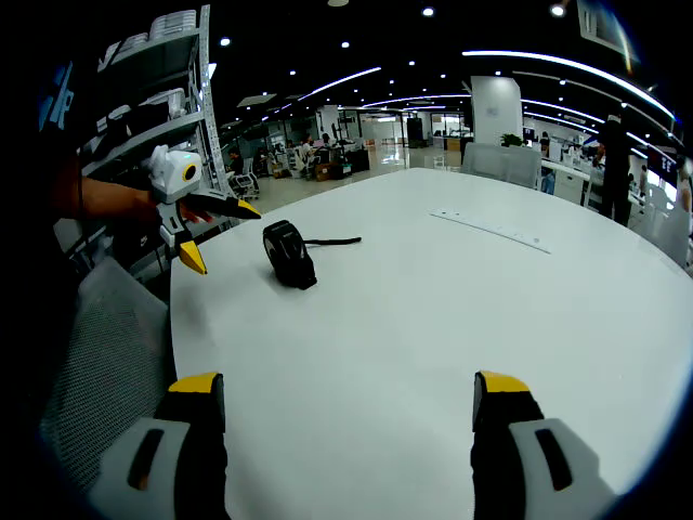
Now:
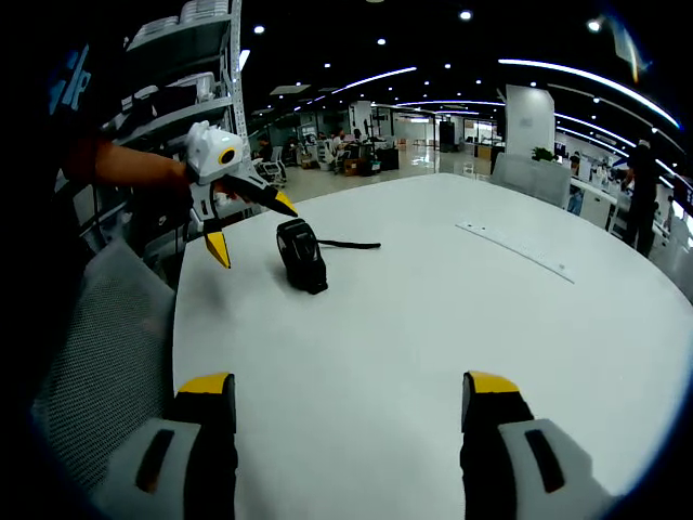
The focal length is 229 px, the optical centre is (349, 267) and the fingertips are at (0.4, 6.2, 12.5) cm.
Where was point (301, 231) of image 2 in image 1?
[287, 231]
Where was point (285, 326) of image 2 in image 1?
[278, 325]
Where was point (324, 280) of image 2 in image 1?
[313, 275]
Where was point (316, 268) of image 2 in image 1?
[304, 264]
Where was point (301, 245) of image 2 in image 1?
[288, 244]
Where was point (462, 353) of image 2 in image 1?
[456, 343]
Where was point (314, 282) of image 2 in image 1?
[304, 277]
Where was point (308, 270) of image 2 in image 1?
[296, 268]
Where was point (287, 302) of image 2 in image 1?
[279, 301]
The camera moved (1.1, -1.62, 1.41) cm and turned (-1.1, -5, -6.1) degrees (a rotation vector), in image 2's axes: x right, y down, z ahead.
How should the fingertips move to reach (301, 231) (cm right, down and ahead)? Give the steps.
Match in image 1: (287, 231)
Lens distortion: too large to triangulate
Depth by eye: about 30.7 cm
Right of the camera: about -6.6 cm
Down from the camera: about -5.0 cm
Offset = (right, down, depth) - fingertips = (-6.6, -5.0, 30.7) - (0.4, 6.2, 12.5) = (-7.0, -11.2, 18.2) cm
Between the fingers? no
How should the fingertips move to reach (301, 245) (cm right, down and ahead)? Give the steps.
Match in image 1: (288, 244)
Lens distortion: too large to triangulate
Depth by eye: about 30.3 cm
Right of the camera: about -6.5 cm
Down from the camera: about -3.0 cm
Offset = (right, down, depth) - fingertips = (-6.5, -3.0, 30.3) - (0.4, 6.2, 12.5) = (-6.9, -9.2, 17.8) cm
Between the fingers? no
